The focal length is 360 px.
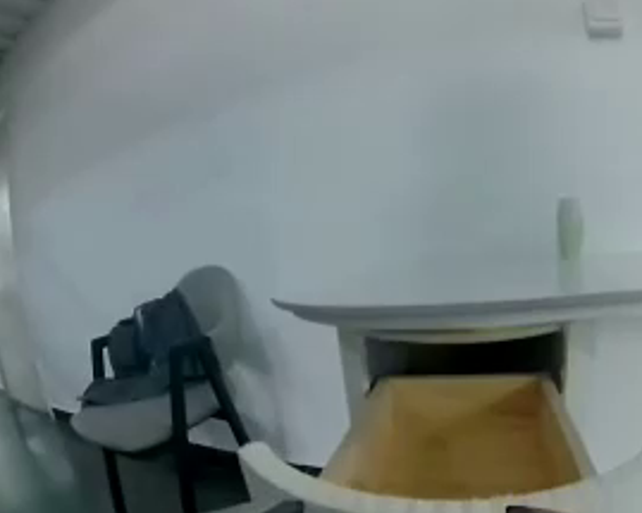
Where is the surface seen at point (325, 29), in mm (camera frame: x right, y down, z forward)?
(-7, -605, 927)

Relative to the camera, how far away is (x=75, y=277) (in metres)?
1.58

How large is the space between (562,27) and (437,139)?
0.39 meters

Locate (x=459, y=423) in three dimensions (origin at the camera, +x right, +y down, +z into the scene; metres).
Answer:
(0.171, 0.209, 0.394)

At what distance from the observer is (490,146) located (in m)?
0.75

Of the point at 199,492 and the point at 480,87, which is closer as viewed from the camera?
the point at 480,87

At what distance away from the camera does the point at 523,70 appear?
0.70m

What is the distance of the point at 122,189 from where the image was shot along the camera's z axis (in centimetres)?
135.1

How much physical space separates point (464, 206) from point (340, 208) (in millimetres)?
310

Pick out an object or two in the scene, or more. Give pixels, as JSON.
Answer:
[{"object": "white round-topped desk", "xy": [638, 301]}]

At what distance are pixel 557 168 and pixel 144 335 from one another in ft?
4.15

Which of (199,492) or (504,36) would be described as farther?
(199,492)

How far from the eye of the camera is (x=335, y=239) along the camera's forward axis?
0.94 meters

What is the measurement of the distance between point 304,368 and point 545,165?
822 millimetres

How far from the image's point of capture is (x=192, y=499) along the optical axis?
757mm

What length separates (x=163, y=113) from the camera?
122.2cm

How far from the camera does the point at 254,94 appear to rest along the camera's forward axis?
1.04 metres

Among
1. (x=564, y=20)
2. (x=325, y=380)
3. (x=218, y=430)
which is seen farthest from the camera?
(x=218, y=430)
